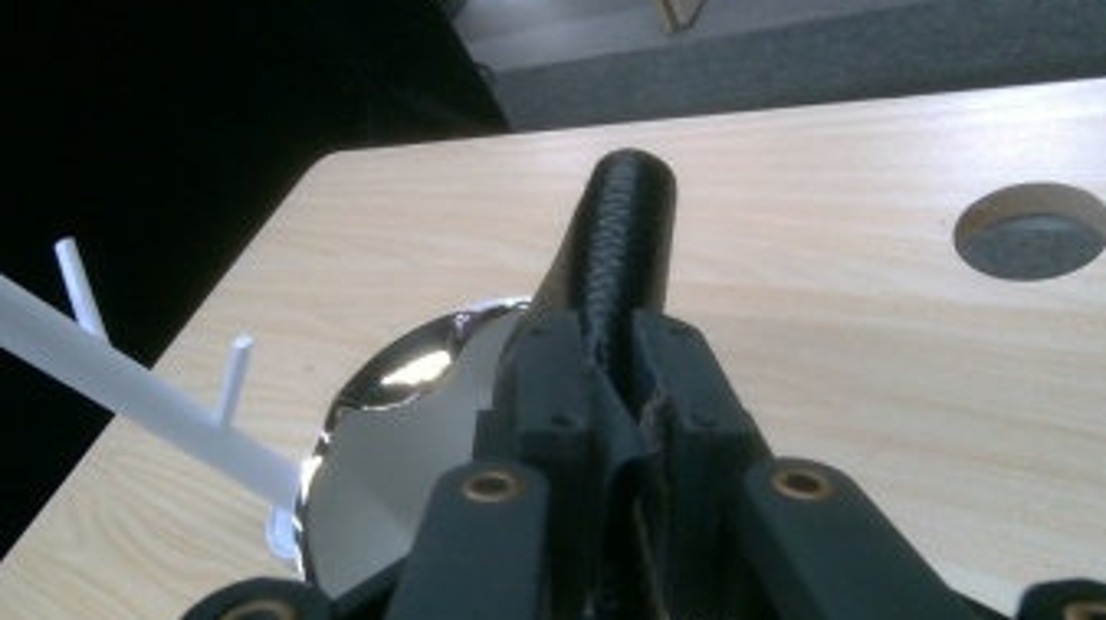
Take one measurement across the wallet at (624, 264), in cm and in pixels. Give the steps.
True span ≈ 2.4 cm
Endpoints: (568, 239), (664, 282)
Apparent span = √((664 - 568)² + (282 - 239)²) = 105 px
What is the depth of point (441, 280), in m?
0.442
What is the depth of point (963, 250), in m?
0.288
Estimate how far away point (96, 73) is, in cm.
94.8
